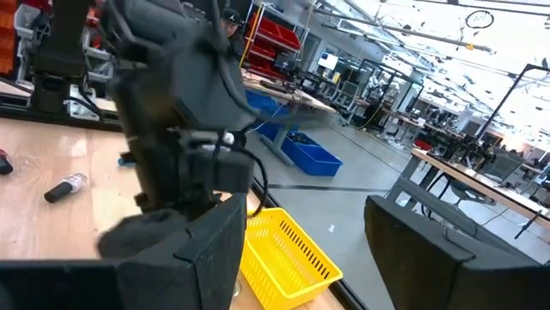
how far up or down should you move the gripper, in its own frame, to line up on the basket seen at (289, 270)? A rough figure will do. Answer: Go 26 centimeters down.
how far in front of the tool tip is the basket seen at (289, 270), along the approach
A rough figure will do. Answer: 24 centimeters along the approach axis.
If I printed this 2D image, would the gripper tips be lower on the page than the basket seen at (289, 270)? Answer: No.
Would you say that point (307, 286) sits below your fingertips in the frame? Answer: Yes.
